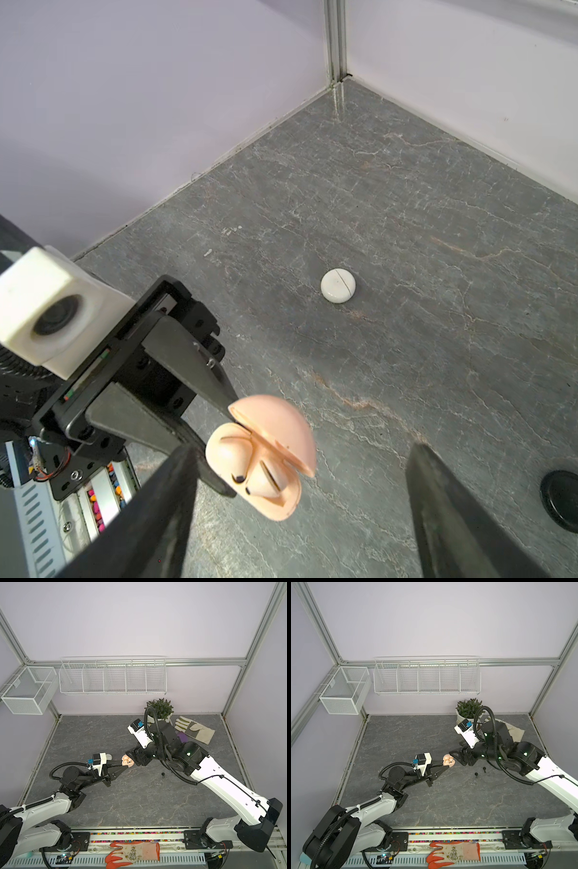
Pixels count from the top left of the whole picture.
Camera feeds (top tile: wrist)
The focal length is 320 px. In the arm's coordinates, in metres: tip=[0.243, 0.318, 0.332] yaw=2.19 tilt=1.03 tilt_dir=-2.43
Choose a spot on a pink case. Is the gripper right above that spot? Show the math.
Pink case: at (259, 465)
Spot straight below the gripper: (317, 472)
Gap right in the image: about -0.024 m
Gap up in the image: about 0.002 m
Image right, in the arm's axes = (cos(yaw), sin(yaw)) = (cos(2.19), sin(2.19)) = (-0.580, 0.814)
Image up, in the arm's axes = (-sin(yaw), cos(yaw)) = (-0.814, -0.580)
Move = gap right * image right + gap up * image up = -0.024 * (-0.580, 0.814) + 0.002 * (-0.814, -0.580) = (0.012, -0.021) m
Goal = tip + move = (0.243, 0.318) + (0.012, -0.021) = (0.255, 0.297) m
Length of the move = sqrt(0.012^2 + (-0.021)^2) = 0.024 m
Lined up (within 0.02 m)? 0.024 >= 0.02, so no
